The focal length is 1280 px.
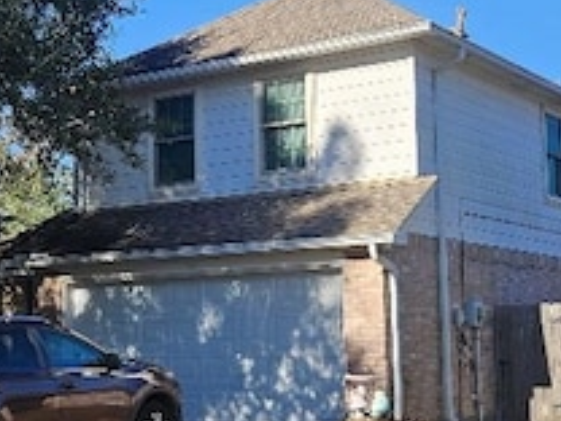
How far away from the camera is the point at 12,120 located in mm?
15810

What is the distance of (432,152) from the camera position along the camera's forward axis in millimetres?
17142

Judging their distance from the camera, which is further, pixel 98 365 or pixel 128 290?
pixel 128 290

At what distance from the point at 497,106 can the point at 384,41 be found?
2908mm

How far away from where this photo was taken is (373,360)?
626 inches

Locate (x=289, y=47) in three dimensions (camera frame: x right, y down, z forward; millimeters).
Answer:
(128, -2254, 17705)

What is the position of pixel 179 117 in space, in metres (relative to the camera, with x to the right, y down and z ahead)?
(-1.51, -1.39, 19.08)

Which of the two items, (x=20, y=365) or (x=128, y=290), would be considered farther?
(x=128, y=290)

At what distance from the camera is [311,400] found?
16576 mm

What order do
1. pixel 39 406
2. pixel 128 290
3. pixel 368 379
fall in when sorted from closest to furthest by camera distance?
pixel 39 406 → pixel 368 379 → pixel 128 290

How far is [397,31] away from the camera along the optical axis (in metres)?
16.7

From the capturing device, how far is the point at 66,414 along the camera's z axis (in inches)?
484

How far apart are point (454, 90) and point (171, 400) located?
256 inches

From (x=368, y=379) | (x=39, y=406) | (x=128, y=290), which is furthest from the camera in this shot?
(x=128, y=290)

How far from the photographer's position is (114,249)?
17708 millimetres

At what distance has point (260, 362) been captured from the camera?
671 inches

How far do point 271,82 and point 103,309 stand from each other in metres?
4.08

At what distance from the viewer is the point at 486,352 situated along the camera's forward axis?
18008mm

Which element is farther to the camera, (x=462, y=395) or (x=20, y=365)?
(x=462, y=395)

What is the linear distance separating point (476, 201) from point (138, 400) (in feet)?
21.7

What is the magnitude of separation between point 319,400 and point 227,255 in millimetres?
2245

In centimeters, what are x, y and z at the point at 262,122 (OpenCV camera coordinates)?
(-25, -125, 1823)

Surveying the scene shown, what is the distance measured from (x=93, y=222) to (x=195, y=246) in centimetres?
303
